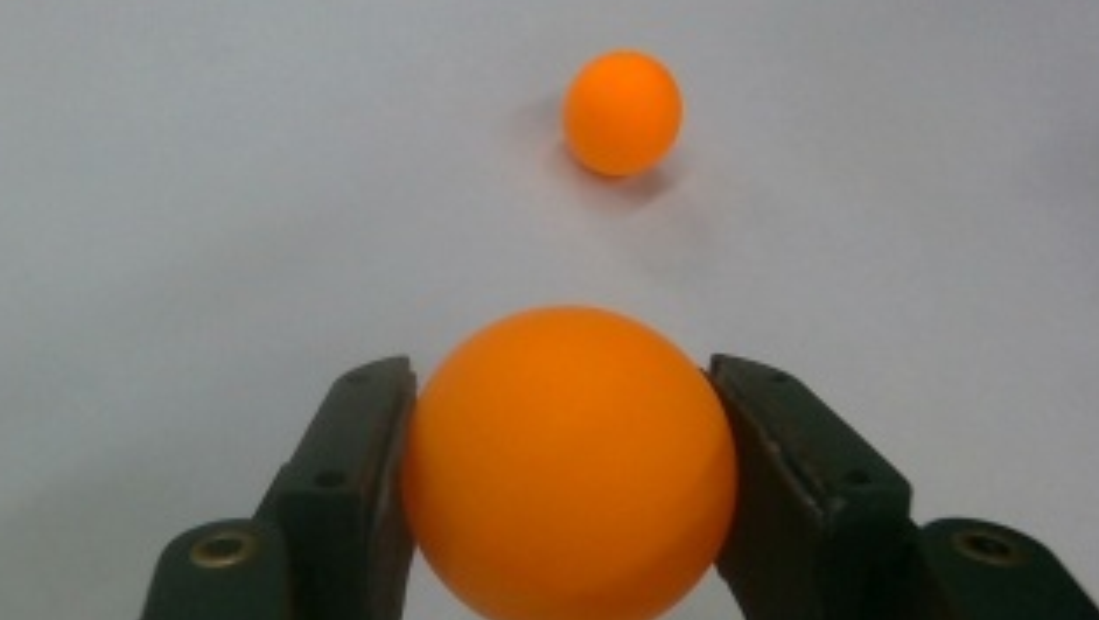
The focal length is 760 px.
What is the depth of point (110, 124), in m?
0.250
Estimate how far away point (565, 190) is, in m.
0.262
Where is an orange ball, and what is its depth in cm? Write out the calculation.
Position in the image: (572, 471)
Edges: (404, 474), (733, 474)
Size in the image = 733 - 404 = 329 px
Real size ≈ 3.3 cm
Distance from the camera = focal length * real size / size in the image = 760 * 3.3 / 329 = 7.6 cm
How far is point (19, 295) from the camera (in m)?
0.210
